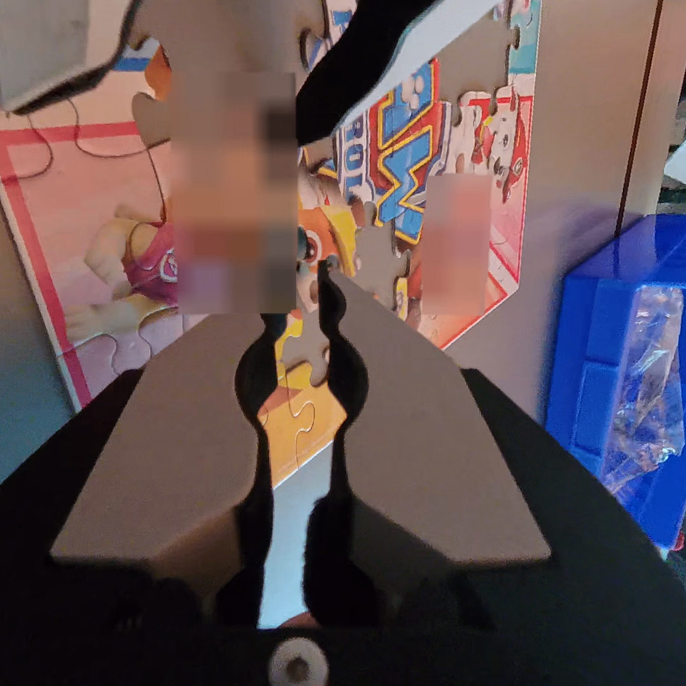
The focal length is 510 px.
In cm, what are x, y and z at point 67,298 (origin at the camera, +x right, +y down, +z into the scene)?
(-6.1, -1.0, 10.6)

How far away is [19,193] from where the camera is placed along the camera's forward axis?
0.308 feet

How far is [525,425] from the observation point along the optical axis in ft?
0.28

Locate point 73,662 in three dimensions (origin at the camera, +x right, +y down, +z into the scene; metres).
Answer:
(-0.027, 0.031, 0.049)

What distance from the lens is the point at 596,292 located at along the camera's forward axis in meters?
0.36

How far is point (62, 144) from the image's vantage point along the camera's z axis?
0.10 metres

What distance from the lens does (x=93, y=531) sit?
0.213ft

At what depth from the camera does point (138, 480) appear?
0.07 m

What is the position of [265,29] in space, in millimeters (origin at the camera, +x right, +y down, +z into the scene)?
(-21, -83, 130)

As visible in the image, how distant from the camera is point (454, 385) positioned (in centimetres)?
9.3

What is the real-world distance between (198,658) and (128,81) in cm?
10.9

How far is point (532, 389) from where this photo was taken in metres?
0.40

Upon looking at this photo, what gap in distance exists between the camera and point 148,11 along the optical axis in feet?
0.34
